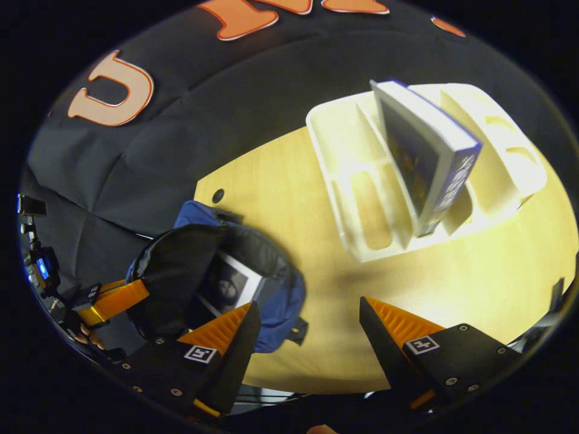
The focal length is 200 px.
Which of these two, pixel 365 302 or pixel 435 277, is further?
pixel 435 277

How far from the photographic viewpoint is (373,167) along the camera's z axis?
0.352 metres

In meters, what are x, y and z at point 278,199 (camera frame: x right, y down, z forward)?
(-0.026, -0.047, 0.454)

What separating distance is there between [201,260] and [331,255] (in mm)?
221

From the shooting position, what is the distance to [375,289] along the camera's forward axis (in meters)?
0.278

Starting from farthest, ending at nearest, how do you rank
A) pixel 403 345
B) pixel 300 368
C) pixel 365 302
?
pixel 300 368 → pixel 365 302 → pixel 403 345

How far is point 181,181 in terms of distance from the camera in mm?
592

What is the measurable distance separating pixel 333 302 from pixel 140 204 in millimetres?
722

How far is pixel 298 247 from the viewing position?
0.379 m

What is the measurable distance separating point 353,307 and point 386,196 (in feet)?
0.753

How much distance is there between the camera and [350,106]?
241 mm

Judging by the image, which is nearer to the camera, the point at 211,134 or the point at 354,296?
the point at 354,296

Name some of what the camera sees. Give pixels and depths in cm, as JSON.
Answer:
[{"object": "bookshelf", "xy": [353, 181], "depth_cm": 36.4}, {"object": "schoolbag", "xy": [281, 301], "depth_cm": 30.2}]

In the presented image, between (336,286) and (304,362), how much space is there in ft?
0.630

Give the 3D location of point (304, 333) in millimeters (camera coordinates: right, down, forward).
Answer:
(24, 241, 298)

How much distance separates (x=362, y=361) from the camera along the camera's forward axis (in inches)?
8.97

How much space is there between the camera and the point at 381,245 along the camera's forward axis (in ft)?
0.981

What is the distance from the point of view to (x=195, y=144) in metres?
0.495
